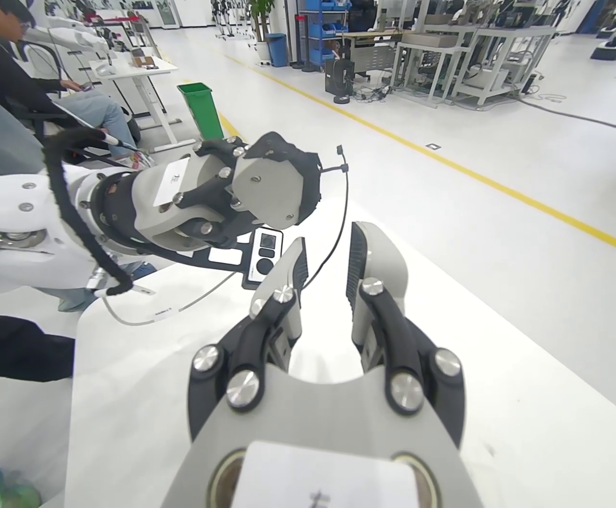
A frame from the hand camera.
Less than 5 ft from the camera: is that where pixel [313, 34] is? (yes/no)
no

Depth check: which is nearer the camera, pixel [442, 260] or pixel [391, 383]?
pixel [391, 383]

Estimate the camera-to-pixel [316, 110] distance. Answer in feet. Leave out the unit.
9.8

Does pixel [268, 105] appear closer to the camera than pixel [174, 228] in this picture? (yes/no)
no

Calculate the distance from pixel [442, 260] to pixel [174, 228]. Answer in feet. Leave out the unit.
4.7

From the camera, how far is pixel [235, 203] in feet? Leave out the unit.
0.4

